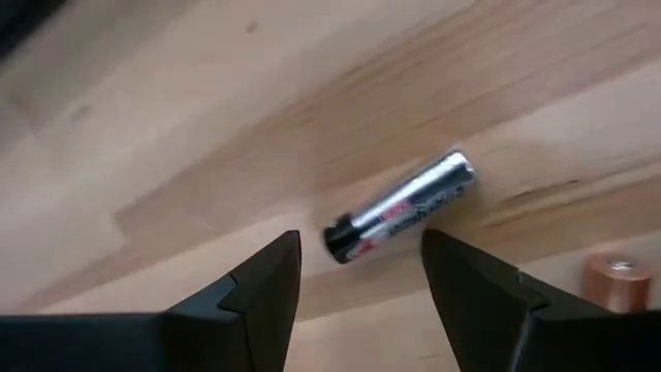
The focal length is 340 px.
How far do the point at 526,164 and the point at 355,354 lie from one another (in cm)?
9.4

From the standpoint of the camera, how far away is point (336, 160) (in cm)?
10.8

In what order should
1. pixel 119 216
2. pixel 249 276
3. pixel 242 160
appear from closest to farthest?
pixel 249 276 < pixel 242 160 < pixel 119 216

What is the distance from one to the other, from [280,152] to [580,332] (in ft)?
0.295

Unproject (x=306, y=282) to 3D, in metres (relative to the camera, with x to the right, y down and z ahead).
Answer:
(-0.012, 0.036, 0.126)

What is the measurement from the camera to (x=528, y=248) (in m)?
0.102

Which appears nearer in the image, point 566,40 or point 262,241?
point 566,40

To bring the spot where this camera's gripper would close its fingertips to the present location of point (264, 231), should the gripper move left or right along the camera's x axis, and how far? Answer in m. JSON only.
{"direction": "left", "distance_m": 0.037}

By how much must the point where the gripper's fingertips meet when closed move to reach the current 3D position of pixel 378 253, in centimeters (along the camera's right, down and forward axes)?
(0.3, 0.5, 0.6)

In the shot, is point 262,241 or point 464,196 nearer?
point 464,196

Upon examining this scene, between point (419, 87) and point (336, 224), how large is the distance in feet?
0.162

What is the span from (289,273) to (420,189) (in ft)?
0.142

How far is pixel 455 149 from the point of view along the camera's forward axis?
0.098 metres

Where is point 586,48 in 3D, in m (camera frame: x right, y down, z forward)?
(0.062, -0.035, 0.083)

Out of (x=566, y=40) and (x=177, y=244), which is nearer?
(x=566, y=40)

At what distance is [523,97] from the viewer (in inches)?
3.54

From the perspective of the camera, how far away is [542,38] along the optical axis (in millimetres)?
85

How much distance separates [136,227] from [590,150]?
0.531ft

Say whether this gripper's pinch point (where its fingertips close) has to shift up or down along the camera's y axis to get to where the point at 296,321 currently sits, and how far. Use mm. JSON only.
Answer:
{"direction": "down", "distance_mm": 36}

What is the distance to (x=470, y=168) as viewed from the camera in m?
0.093

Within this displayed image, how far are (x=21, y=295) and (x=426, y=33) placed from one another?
22.8 centimetres

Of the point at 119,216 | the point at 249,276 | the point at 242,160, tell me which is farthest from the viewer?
the point at 119,216

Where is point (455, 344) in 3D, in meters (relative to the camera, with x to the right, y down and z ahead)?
(0.030, 0.041, 0.085)

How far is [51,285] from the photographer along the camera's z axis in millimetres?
165

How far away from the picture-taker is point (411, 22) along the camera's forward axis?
0.297 feet

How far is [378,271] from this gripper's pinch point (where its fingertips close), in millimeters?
14

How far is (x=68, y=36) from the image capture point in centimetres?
11.8
